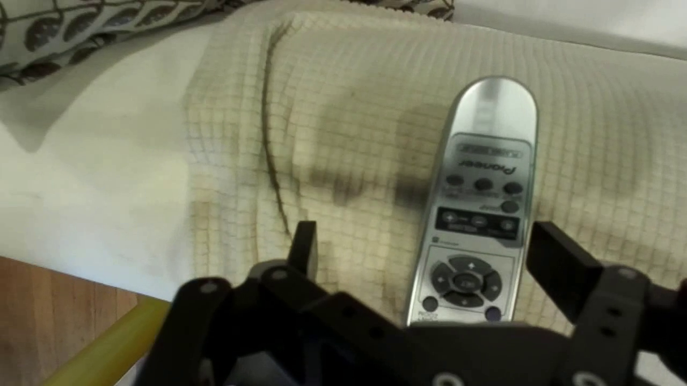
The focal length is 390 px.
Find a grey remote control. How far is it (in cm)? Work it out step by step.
Pixel: (477, 235)
Opposite edges: (429, 196), (530, 216)
Apparent size = sqrt((530 - 429)^2 + (216 - 196)^2) = 103 px
Actual size: about 4.3 cm
Distance from the camera = focal length * actual size / apparent size = 390 * 4.3 / 103 = 16.3 cm
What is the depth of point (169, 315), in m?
0.097
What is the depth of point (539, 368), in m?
0.083
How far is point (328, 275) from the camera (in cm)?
20.1
